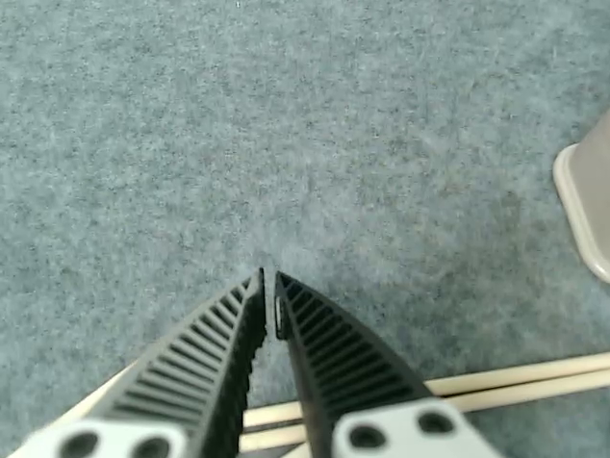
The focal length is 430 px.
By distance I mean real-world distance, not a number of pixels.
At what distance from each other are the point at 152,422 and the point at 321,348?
0.037m

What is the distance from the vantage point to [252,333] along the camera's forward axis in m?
0.113

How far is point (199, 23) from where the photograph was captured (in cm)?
25.8

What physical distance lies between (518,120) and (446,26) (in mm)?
73

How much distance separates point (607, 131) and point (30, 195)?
0.254 metres

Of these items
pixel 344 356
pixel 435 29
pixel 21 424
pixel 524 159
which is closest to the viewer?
pixel 344 356

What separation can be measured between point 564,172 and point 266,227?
13.6 centimetres

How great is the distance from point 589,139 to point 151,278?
0.639 ft

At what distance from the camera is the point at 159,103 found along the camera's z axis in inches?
9.16

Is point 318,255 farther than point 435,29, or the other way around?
point 435,29

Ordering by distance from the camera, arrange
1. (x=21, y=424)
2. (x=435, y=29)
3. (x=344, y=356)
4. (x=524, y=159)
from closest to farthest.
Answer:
(x=344, y=356), (x=21, y=424), (x=524, y=159), (x=435, y=29)

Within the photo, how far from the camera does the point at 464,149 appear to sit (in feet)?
0.692

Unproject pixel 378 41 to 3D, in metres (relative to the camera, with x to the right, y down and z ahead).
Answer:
(0.041, -0.105, 0.245)

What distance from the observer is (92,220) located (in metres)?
0.203

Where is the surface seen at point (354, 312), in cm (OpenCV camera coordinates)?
(2.1, 3.4, 18.0)

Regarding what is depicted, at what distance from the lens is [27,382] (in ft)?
0.568

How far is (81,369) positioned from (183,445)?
13.1 cm

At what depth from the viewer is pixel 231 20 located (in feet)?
0.848

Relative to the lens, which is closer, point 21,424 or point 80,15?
point 21,424

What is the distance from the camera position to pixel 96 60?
0.249m

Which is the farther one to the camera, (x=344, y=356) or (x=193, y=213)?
(x=193, y=213)

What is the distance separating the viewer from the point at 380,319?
0.178m

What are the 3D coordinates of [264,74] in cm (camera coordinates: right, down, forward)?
(-2.2, -8.4, 23.8)
